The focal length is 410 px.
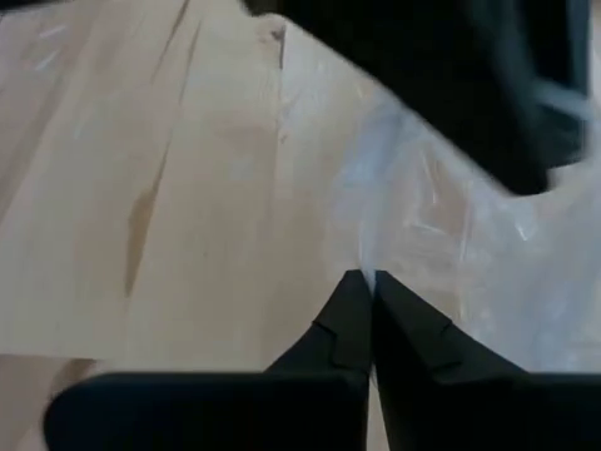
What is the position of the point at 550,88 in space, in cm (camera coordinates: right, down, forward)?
(5.1, -2.8, 7.8)

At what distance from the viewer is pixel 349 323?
0.073 metres

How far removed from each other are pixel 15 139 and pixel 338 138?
0.129 meters

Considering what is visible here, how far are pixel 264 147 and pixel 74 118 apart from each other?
7.5 cm

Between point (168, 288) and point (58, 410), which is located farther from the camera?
point (168, 288)

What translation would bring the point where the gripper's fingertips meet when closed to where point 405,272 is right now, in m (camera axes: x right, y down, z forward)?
(0.025, 0.002, 0.061)

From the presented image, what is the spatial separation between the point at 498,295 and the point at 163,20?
20.7 centimetres

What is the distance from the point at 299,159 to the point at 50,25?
4.91 inches

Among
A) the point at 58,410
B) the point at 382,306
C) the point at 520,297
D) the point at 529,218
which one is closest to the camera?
the point at 58,410

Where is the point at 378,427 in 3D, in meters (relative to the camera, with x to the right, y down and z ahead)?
(0.026, 0.066, 0.132)

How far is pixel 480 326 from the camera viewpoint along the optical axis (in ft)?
0.535

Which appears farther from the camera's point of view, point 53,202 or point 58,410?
point 53,202

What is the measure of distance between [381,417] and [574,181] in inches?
7.32

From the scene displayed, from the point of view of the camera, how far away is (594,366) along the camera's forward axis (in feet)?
0.533

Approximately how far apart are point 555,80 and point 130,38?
0.185 m

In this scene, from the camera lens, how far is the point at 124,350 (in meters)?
0.128

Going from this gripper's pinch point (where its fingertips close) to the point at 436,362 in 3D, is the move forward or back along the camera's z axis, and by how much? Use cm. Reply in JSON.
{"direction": "back", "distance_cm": 4.8}

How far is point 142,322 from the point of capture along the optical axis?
0.437 ft

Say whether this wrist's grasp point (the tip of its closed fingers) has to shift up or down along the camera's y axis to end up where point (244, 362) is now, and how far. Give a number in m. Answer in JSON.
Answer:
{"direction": "down", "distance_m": 0.026}

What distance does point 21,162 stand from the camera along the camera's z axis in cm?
15.1

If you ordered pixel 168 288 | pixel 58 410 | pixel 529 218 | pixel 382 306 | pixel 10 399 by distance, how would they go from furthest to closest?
1. pixel 529 218
2. pixel 168 288
3. pixel 10 399
4. pixel 382 306
5. pixel 58 410

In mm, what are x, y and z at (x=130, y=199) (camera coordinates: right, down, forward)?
(-62, -9, 154)

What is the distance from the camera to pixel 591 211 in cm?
21.6

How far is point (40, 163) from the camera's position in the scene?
0.153 metres

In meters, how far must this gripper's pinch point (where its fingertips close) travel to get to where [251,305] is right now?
0.052

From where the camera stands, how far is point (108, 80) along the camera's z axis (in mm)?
180

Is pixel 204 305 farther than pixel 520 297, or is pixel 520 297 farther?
pixel 520 297
